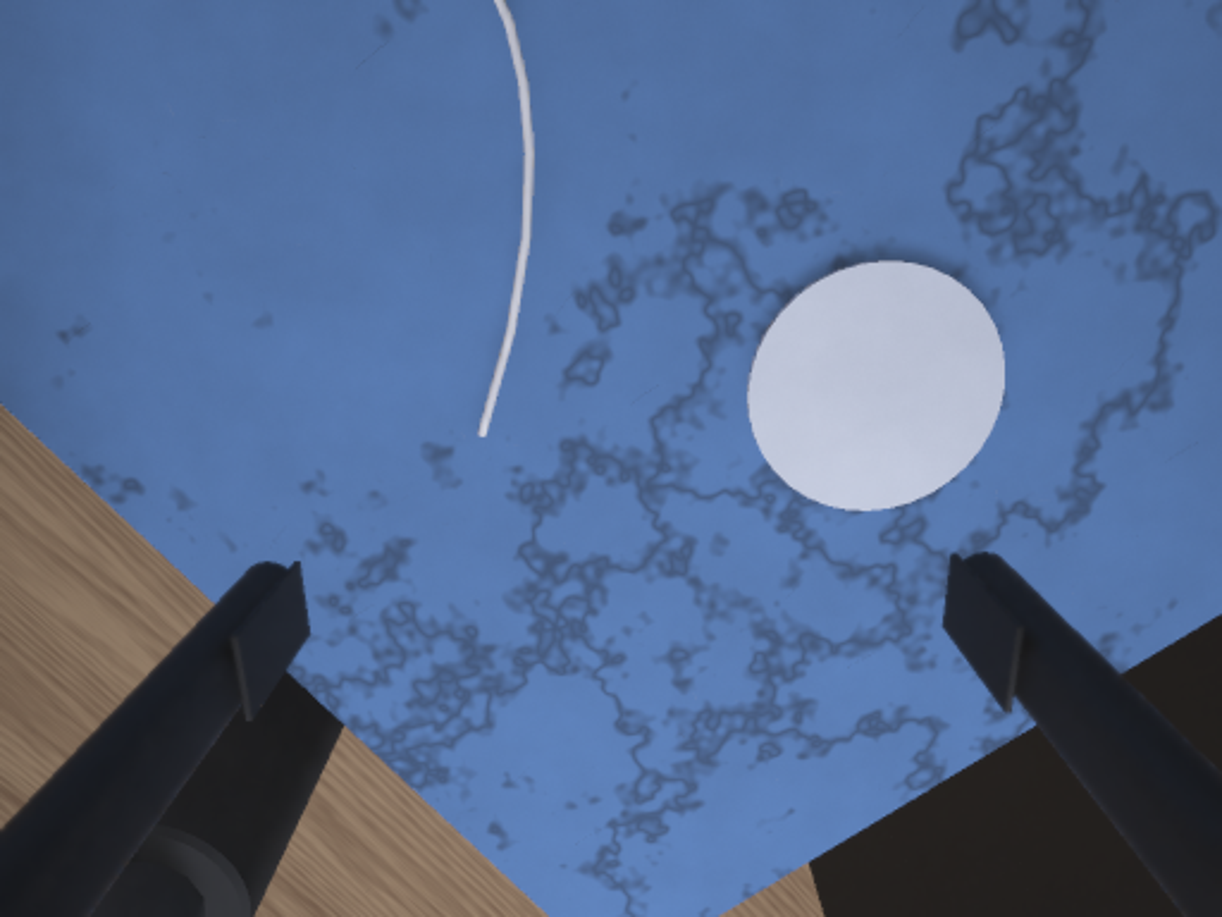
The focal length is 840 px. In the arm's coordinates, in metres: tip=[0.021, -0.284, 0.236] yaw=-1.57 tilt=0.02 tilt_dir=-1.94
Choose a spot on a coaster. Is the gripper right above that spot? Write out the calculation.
Coaster: at (877, 385)
Going straight down, the gripper lands at: (612, 336)
Gap right in the picture ≈ 0.102 m
Gap up in the picture ≈ -0.021 m
Picture right, in the arm's axes = (cos(yaw), sin(yaw)) = (cos(-1.57), sin(-1.57)) = (0.001, -1.000)
Picture up, in the arm's axes = (-sin(yaw), cos(yaw)) = (1.000, 0.001)
Move = gap right × picture right + gap up × picture up = 0.102 × (0.001, -1.000) + (-0.021) × (1.000, 0.001) = (-0.021, -0.102) m
Target = tip + move = (0.021, -0.284) + (-0.021, -0.102) = (0.000, -0.386) m
Length of the move = √((-0.021)² + (-0.102)²) = 0.104 m
Lined up (within 0.02 m)? 0.104 ≥ 0.02, so no
